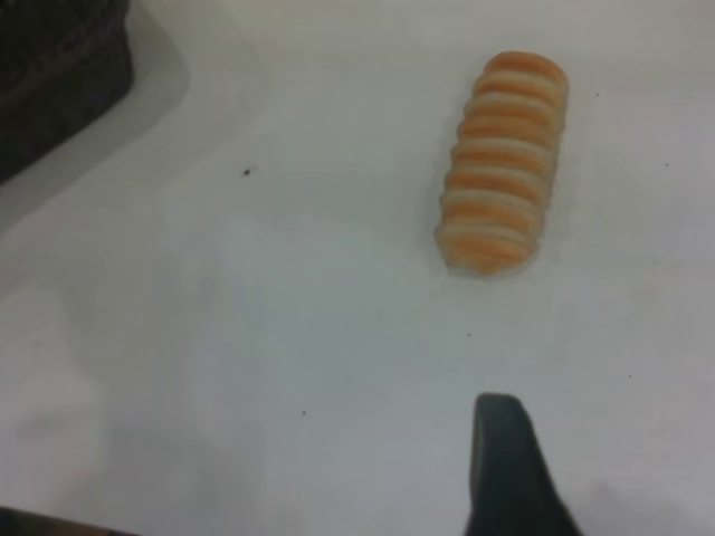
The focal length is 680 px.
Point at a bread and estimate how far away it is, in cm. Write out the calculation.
Location: (501, 162)
Endpoints: (476, 274), (531, 54)
Size in pixels = sqrt((531 - 476)**2 + (274 - 54)**2) = 227 px
True size ~ 14.5 cm
Distance from the camera = focal length * true size / size in pixels = 680 * 14.5 / 227 = 43.4 cm
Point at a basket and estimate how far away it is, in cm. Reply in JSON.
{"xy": [57, 79], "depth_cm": 44.4}
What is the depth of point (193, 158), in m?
0.487
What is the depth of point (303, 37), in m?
0.506
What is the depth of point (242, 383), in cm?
42.8
